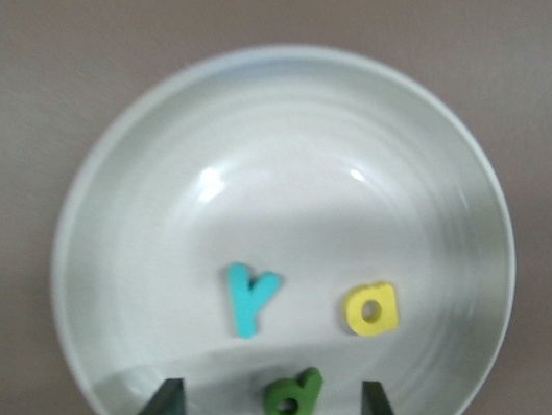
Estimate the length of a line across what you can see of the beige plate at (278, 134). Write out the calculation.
Physical size ≈ 19.6 cm
Edge pixels: (80, 387), (483, 153)
Apparent size = sqrt((483 - 80)^2 + (387 - 153)^2) = 466 px
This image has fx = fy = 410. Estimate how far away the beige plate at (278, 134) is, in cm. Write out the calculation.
Distance = focal length * physical size / apparent size = 410 * 19.6 / 466 = 17.2 cm
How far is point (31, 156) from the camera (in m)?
0.173
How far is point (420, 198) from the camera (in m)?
0.190
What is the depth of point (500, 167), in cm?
20.3
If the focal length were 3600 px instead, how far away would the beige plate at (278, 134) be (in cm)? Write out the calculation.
Distance = focal length * physical size / apparent size = 3600 * 19.6 / 466 = 151.4 cm
